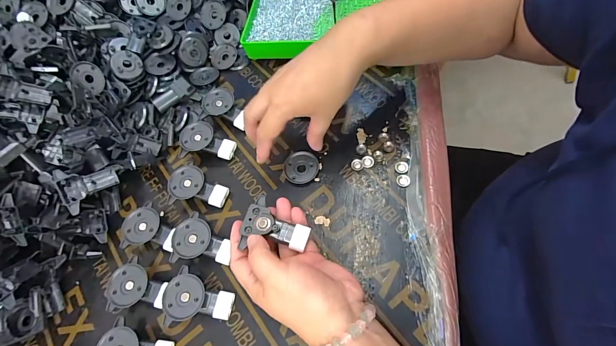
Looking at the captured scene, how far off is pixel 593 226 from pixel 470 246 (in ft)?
0.614

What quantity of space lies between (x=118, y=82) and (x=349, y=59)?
0.333m

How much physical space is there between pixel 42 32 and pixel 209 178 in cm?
32.1

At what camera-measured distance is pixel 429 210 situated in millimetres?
337

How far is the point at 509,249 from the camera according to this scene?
0.307 m

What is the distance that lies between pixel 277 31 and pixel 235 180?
23.6 cm

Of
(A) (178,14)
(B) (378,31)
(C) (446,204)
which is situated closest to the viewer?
(B) (378,31)

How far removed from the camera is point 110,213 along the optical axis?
1.311 ft

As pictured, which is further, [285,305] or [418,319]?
[418,319]

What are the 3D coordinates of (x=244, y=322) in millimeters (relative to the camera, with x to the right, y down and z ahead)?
(-65, 154, 322)

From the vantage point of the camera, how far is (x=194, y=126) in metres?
0.407

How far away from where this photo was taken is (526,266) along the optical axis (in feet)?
0.915

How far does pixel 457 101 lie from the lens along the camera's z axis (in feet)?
3.753

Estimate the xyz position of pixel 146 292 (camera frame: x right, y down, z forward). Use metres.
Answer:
(-0.173, 0.128, 0.336)

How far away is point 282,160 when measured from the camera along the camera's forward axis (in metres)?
0.400

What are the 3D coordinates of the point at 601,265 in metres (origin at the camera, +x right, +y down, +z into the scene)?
(0.188, 0.059, 0.200)

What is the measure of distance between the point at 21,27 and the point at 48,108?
151mm

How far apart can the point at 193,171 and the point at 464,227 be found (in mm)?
355

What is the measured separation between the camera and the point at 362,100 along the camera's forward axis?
420mm

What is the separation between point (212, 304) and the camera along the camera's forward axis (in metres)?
0.320

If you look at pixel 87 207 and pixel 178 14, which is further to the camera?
pixel 178 14

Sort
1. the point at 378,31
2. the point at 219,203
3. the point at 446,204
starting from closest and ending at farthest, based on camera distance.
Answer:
the point at 378,31 < the point at 446,204 < the point at 219,203

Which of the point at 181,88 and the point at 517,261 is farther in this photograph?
the point at 181,88
